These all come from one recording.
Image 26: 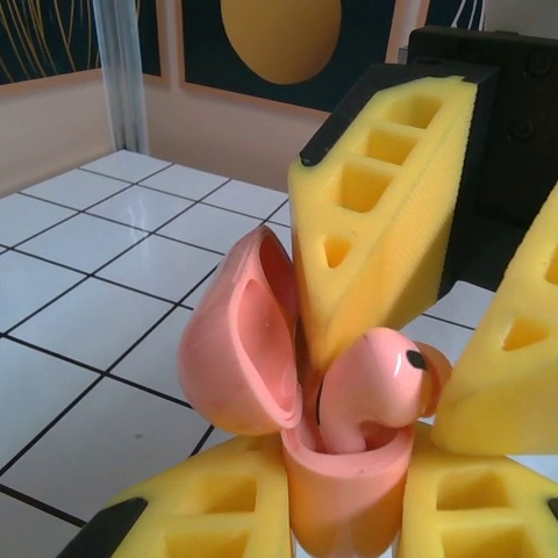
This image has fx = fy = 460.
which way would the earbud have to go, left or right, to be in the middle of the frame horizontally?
left
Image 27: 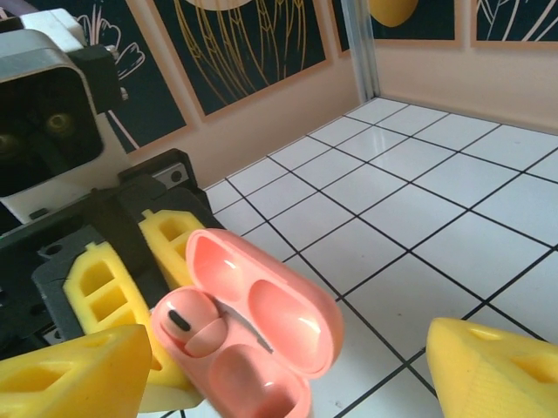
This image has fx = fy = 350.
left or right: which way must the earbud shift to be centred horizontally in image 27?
right
